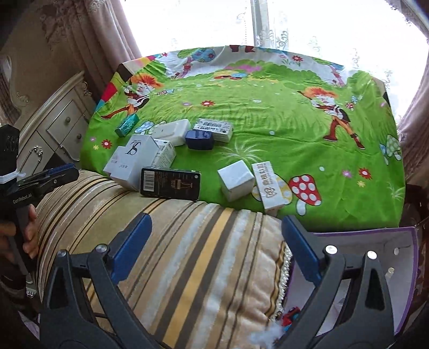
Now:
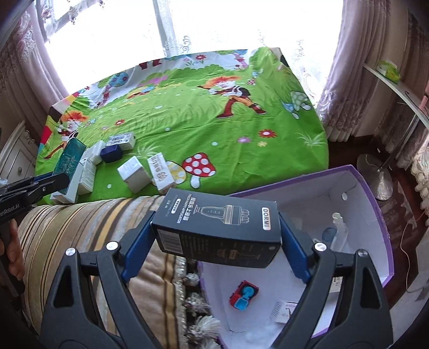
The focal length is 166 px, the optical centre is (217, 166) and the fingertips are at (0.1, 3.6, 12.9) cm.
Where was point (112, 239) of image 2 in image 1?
[218, 270]
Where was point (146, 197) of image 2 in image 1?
[249, 212]
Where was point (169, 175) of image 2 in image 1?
[279, 193]
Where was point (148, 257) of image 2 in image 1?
[261, 296]
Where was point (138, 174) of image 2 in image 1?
[246, 184]
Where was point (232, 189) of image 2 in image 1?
[332, 225]
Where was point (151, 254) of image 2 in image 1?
[262, 292]
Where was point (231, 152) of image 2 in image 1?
[336, 183]
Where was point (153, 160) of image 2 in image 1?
[259, 168]
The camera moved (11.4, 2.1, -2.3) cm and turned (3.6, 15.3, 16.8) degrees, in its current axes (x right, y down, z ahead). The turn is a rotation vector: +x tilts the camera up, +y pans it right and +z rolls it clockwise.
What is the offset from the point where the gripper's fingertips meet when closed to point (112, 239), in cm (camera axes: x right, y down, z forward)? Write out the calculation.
In image 1: (218, 270)
Lens distortion: too large to triangulate
Depth ≈ 14.3 cm
Right of the camera ≈ -11.6 cm
Down from the camera ≈ 8.1 cm
Offset = (right, down, depth) - fingertips = (-11.6, 8.1, 14.3) - (0.1, 3.6, 12.9) = (-11.7, 4.5, 1.4) cm
Would closing now pinch that exact spot? no
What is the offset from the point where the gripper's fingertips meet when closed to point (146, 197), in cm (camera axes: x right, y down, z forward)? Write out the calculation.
In image 1: (249, 212)
Lens distortion: too large to triangulate
Depth ≈ 23.4 cm
Right of the camera ≈ -10.8 cm
Down from the camera ≈ 4.7 cm
Offset = (right, down, depth) - fingertips = (-10.8, 4.7, 23.4) - (0.1, 3.6, 12.9) = (-10.9, 1.1, 10.5) cm
Would closing now pinch that exact spot? no
